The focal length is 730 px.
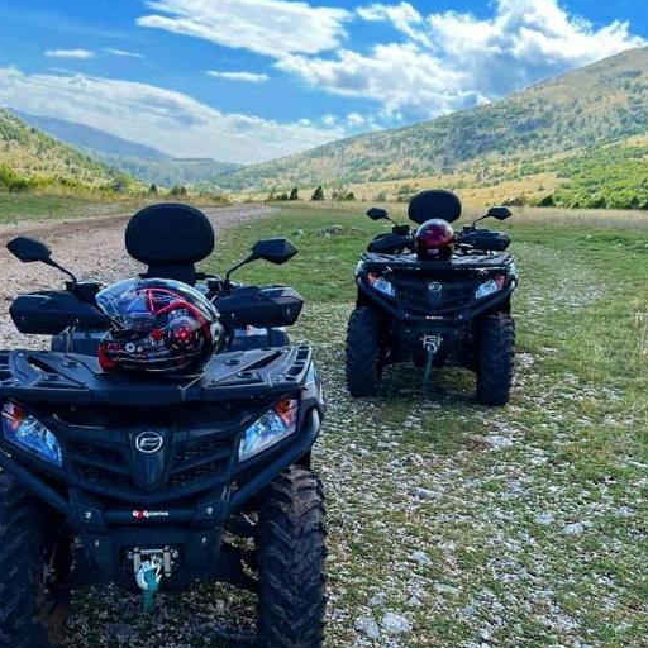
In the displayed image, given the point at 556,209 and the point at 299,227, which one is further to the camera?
the point at 556,209

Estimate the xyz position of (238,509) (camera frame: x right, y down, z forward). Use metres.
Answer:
(-0.35, 0.76, 2.95)

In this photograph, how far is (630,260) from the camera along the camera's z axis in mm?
19051

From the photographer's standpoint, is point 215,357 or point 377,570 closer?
point 215,357

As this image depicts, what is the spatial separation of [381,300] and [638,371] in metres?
3.28

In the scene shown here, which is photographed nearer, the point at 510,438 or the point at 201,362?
the point at 201,362

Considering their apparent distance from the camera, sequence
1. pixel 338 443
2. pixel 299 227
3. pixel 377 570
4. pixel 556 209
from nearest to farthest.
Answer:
pixel 377 570
pixel 338 443
pixel 299 227
pixel 556 209

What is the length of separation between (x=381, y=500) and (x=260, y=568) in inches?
80.5

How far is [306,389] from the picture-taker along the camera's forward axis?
3.19m

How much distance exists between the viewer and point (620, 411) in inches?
273

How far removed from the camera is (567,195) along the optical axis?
8225cm

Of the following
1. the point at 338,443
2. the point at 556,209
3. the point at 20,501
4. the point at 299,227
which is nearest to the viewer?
the point at 20,501

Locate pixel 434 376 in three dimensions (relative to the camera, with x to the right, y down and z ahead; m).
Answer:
(1.16, 0.57, 7.90)

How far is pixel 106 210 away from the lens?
26.9m

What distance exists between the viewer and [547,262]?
18.4 m

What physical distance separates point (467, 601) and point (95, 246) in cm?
1445

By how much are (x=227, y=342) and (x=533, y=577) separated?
2.14 meters

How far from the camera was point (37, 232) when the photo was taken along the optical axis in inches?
723

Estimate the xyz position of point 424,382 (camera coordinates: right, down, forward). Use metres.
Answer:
(0.95, 0.57, 7.08)

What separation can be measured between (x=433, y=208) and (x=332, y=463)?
3.59m

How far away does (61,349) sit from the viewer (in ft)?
13.1

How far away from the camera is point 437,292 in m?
6.66

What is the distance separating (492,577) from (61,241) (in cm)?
1532
